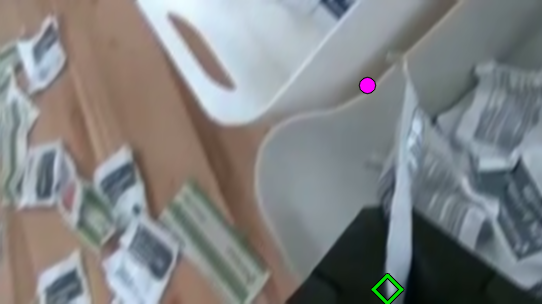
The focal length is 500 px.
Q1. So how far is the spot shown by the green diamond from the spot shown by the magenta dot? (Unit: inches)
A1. 4.7 in

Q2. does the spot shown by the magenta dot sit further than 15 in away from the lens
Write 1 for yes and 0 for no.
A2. 0

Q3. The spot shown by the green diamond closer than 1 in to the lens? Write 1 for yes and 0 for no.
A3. 0

